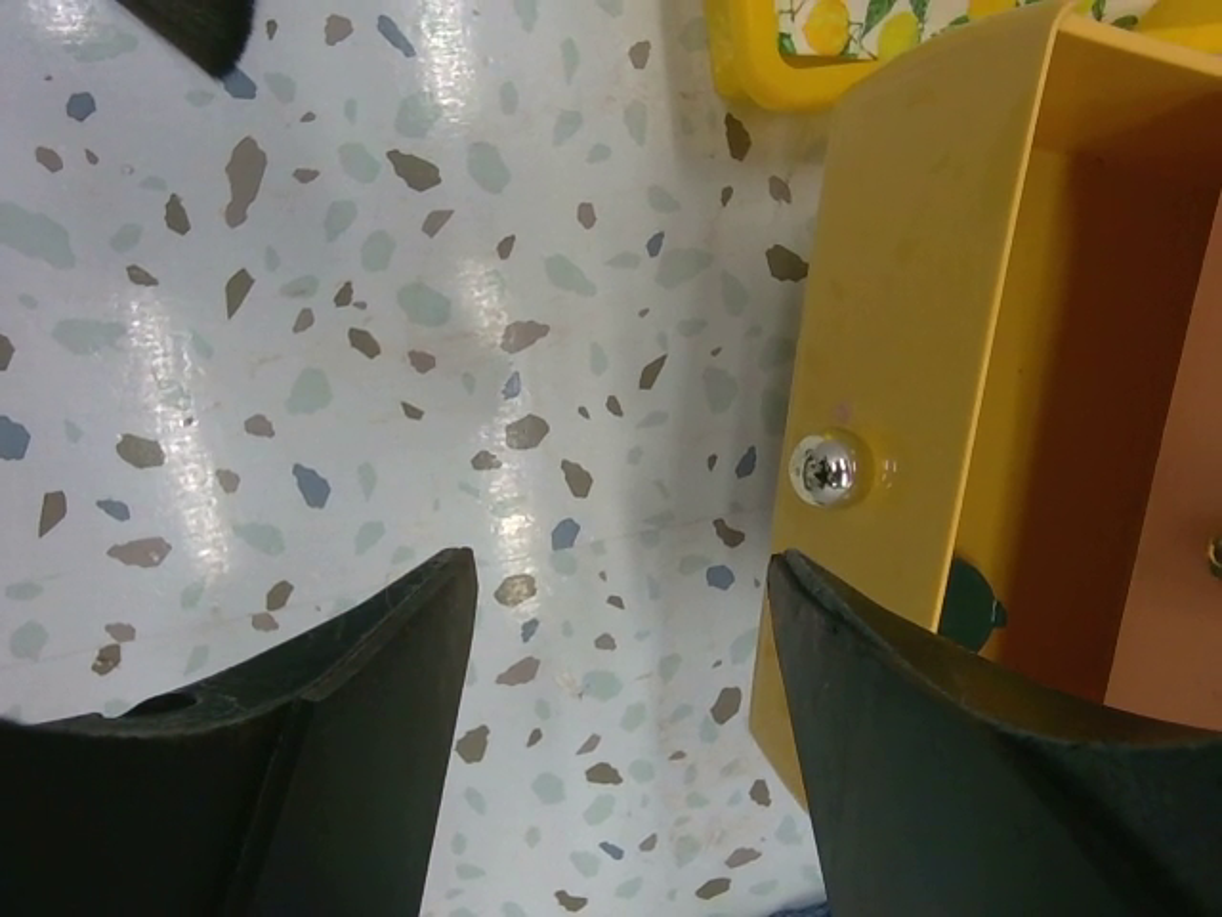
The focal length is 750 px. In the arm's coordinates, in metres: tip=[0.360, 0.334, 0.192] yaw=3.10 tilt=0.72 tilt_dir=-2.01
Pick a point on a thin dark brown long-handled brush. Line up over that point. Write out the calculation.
Thin dark brown long-handled brush: at (210, 29)
Going straight down, the gripper lands at: (485, 425)
Gap right in the picture ~ -0.088 m
Gap up in the picture ~ 0.140 m
Picture right, in the arm's axes = (cos(yaw), sin(yaw)) = (cos(3.10), sin(3.10)) = (-0.999, 0.042)
Picture up, in the arm's axes = (-sin(yaw), cos(yaw)) = (-0.042, -0.999)
Move = gap right * picture right + gap up * picture up = -0.088 * (-0.999, 0.042) + 0.140 * (-0.042, -0.999) = (0.082, -0.144) m
Goal = tip + move = (0.360, 0.334) + (0.082, -0.144) = (0.442, 0.190) m
Distance to move = sqrt(0.082**2 + (-0.144)**2) = 0.166 m
Lined up before moving (within 0.02 m)? 0.166 >= 0.02, so no
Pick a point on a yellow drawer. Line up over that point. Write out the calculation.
Yellow drawer: at (940, 234)
Going straight down, the gripper lands at: (485, 425)
Gap right in the picture ~ 0.087 m
Gap up in the picture ~ 0.066 m
Picture right, in the arm's axes = (cos(yaw), sin(yaw)) = (cos(3.10), sin(3.10)) = (-0.999, 0.042)
Picture up, in the arm's axes = (-sin(yaw), cos(yaw)) = (-0.042, -0.999)
Move = gap right * picture right + gap up * picture up = 0.087 * (-0.999, 0.042) + 0.066 * (-0.042, -0.999) = (-0.090, -0.062) m
Goal = tip + move = (0.360, 0.334) + (-0.090, -0.062) = (0.270, 0.272) m
Distance to move = sqrt((-0.090)**2 + (-0.062)**2) = 0.109 m
Lined up before moving (within 0.02 m)? 0.109 >= 0.02, so no
